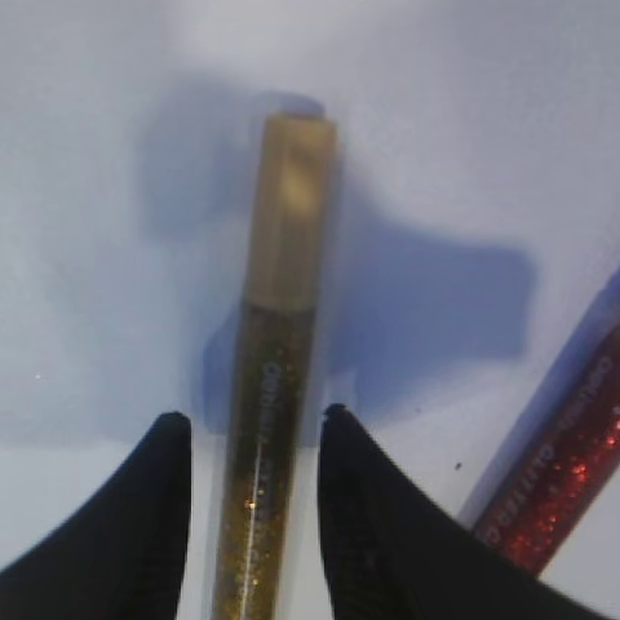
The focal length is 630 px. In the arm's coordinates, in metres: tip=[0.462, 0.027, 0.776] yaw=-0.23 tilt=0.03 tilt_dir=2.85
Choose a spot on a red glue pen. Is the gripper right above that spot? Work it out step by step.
Red glue pen: at (587, 428)
Spot straight below the gripper: (256, 449)
Offset right in the image ≈ 0.061 m
Offset up in the image ≈ 0.007 m
Image right, in the arm's axes = (cos(yaw), sin(yaw)) = (cos(-0.23), sin(-0.23)) = (0.974, -0.228)
Image up, in the arm's axes = (-sin(yaw), cos(yaw)) = (0.228, 0.974)
Move = offset right × image right + offset up × image up = 0.061 × (0.974, -0.228) + 0.007 × (0.228, 0.974) = (0.061, -0.007) m
Goal = tip + move = (0.462, 0.027) + (0.061, -0.007) = (0.523, 0.020) m
Length of the move = √(0.061² + (-0.007)²) = 0.061 m
Lined up (within 0.02 m)? 0.061 ≥ 0.02, so no
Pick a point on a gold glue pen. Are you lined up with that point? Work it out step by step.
Gold glue pen: at (277, 375)
Spot straight below the gripper: (256, 449)
Offset right in the image ≈ 0.003 m
Offset up in the image ≈ 0.016 m
Image right, in the arm's axes = (cos(yaw), sin(yaw)) = (cos(-0.23), sin(-0.23)) = (0.974, -0.228)
Image up, in the arm's axes = (-sin(yaw), cos(yaw)) = (0.228, 0.974)
Move = offset right × image right + offset up × image up = 0.003 × (0.974, -0.228) + 0.016 × (0.228, 0.974) = (0.007, 0.015) m
Goal = tip + move = (0.462, 0.027) + (0.007, 0.015) = (0.469, 0.042) m
Length of the move = √(0.007² + 0.015²) = 0.017 m
Lined up (within 0.02 m)? 0.017 < 0.02, so yes
